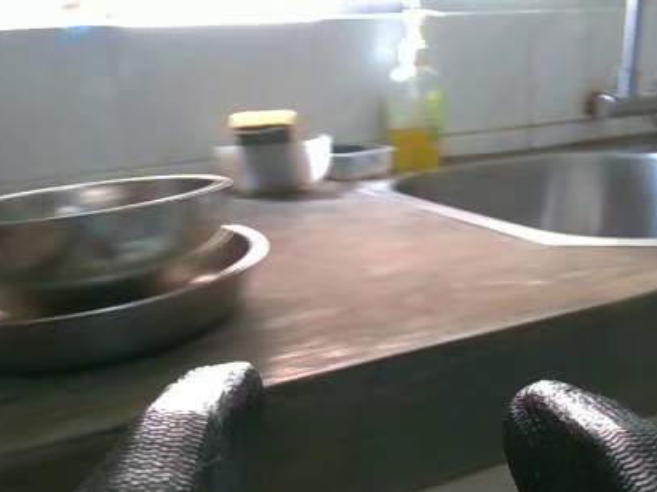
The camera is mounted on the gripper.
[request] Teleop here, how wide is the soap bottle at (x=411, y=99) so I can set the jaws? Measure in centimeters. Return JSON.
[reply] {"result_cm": 6.7}
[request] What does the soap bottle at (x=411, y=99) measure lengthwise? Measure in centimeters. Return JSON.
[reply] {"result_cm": 18.5}
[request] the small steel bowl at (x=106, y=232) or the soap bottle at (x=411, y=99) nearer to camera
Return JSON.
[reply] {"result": "small steel bowl"}
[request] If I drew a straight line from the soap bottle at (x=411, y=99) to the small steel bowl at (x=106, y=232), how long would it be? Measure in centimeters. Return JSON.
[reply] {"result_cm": 60.7}
